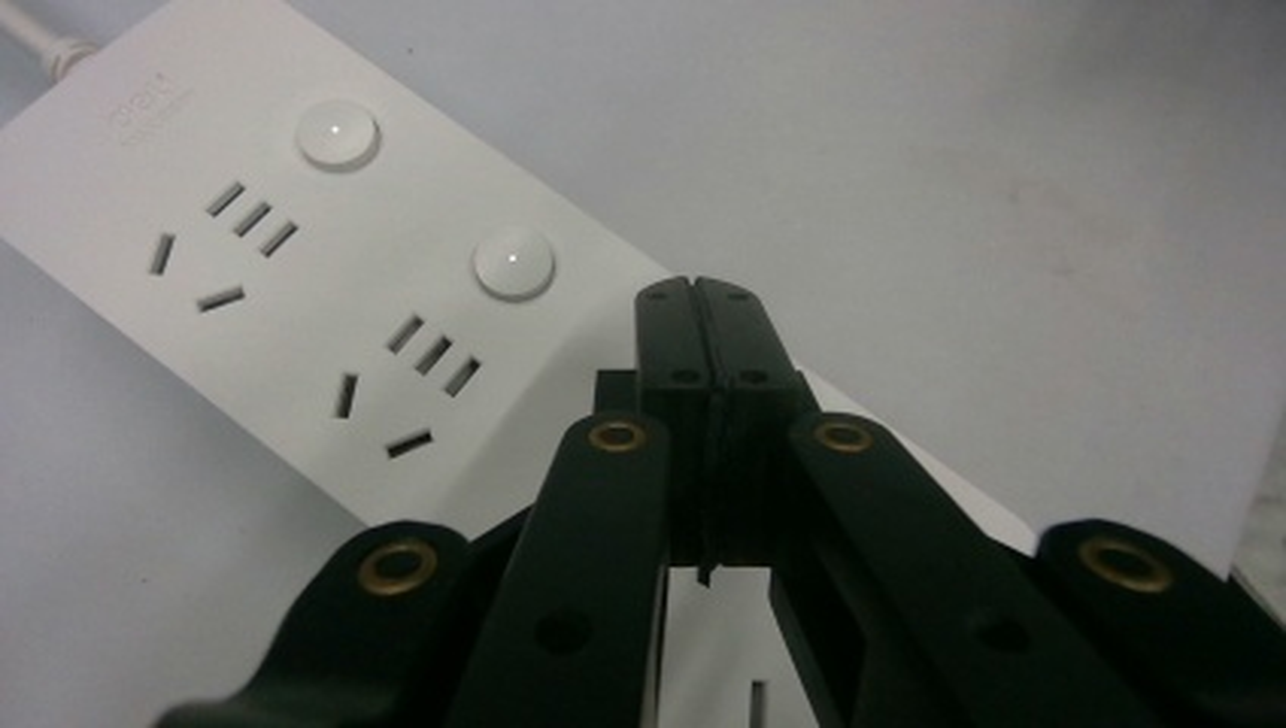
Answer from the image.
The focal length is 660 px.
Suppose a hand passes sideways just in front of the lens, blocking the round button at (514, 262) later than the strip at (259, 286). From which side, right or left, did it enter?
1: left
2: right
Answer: 1: left
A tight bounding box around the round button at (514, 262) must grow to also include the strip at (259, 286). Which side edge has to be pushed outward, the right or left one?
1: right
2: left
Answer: 2: left
